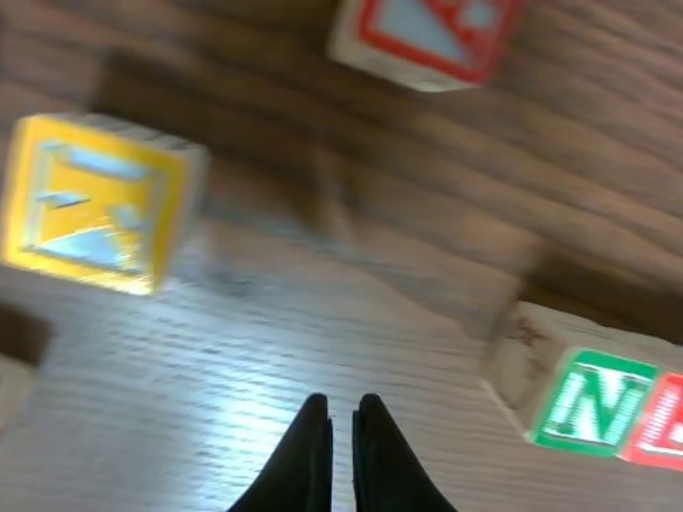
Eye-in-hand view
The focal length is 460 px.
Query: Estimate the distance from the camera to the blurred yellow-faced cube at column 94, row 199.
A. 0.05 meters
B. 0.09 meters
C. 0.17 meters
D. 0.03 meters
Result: B. 0.09 meters
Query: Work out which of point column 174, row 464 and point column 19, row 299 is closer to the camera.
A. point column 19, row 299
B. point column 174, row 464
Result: A. point column 19, row 299
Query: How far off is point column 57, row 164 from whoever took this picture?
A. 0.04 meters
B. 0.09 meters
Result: B. 0.09 meters
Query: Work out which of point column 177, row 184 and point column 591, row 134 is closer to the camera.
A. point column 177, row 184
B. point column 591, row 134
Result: A. point column 177, row 184
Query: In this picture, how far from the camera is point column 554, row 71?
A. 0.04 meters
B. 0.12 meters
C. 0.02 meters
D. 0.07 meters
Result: B. 0.12 meters
